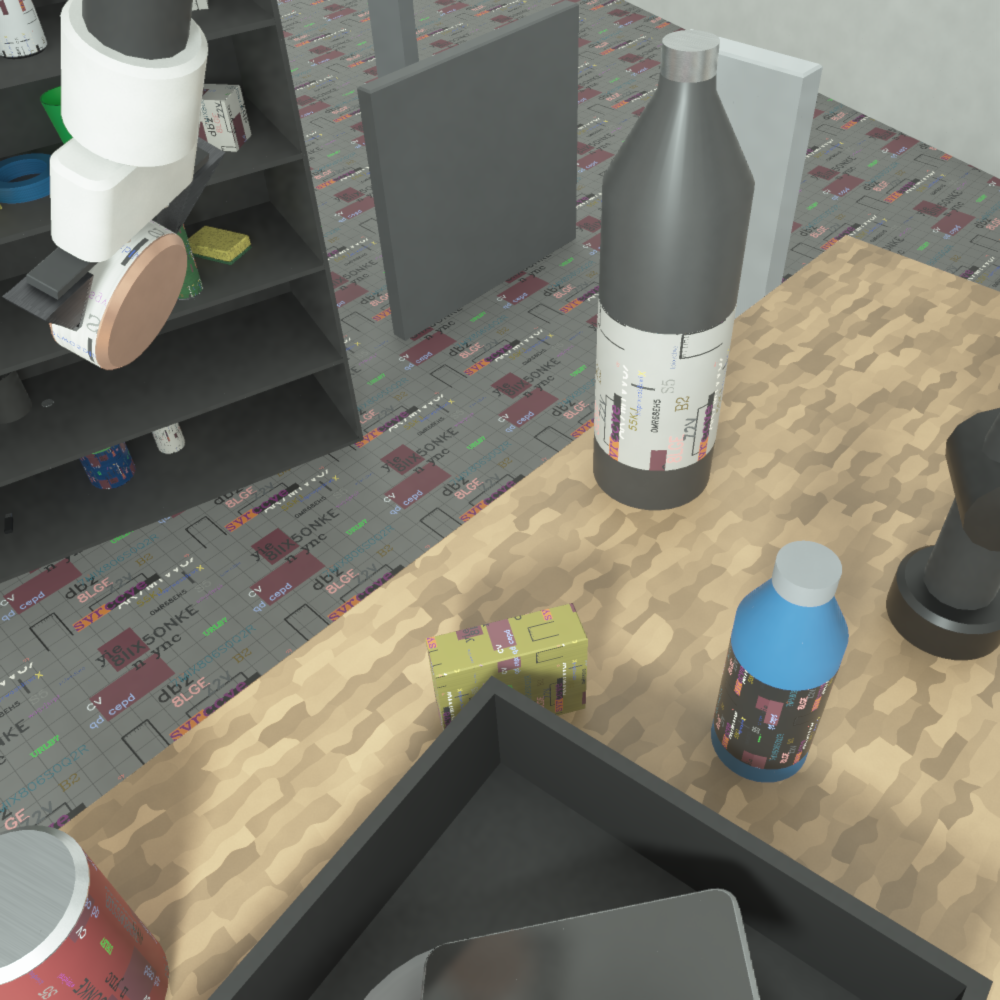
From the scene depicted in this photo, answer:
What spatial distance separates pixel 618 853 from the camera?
51.0 cm

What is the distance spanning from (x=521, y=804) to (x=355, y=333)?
1.79 meters

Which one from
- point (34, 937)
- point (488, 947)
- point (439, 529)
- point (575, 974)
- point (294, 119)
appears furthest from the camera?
point (439, 529)

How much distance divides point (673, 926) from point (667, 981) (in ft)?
0.08

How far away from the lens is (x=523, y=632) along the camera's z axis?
0.53 meters

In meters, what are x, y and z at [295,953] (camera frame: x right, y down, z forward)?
(-0.093, 0.207, 0.433)

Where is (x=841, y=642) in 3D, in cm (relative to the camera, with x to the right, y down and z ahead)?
(16.7, 7.0, 46.4)

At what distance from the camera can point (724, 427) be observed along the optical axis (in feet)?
2.46

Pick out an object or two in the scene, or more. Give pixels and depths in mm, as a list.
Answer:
- bottle (781,665): 461 mm

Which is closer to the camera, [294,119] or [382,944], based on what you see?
[382,944]

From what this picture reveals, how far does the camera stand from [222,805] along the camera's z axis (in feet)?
1.78

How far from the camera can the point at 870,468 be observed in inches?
27.98

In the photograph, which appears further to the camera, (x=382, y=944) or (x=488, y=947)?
(x=382, y=944)

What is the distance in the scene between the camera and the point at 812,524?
2.211ft

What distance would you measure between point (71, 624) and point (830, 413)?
136.3cm

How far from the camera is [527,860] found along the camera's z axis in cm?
51.0

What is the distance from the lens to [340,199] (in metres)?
2.66

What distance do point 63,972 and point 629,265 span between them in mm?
451
